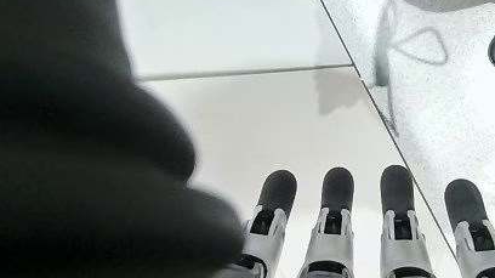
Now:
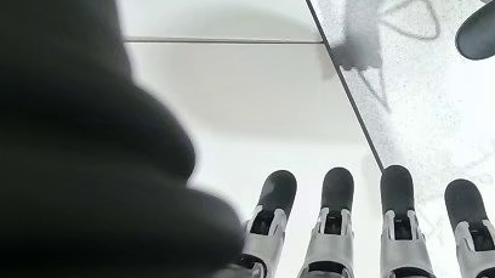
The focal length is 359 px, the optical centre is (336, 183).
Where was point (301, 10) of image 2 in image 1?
[327, 34]
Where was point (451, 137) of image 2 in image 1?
[490, 152]
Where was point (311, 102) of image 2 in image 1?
[345, 126]
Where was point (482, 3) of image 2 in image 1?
out of view
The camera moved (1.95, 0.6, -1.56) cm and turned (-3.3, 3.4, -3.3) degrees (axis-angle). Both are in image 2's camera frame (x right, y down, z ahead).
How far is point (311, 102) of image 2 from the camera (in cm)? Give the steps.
Match in image 1: (345, 126)
Lens distortion: small
With the camera's turn undone = (345, 126) rotated by (3.3, -3.4, 3.3) degrees = (328, 105)
Disparity in x = 328 - 311 = 17 px
Pixels from centre = 328 - 336 = -8 px
Depth = (focal length * move right - pixels from centre * move ahead) / disparity = (359 * 1.95 - (-8) * (-1.56)) / 17 = (700.05 - 12.48) / 17 = 687.57 / 17 = 40.4 cm
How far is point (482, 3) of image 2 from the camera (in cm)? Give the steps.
Match in image 1: out of view, so can't triangulate
Depth by eye: about 48.7 cm
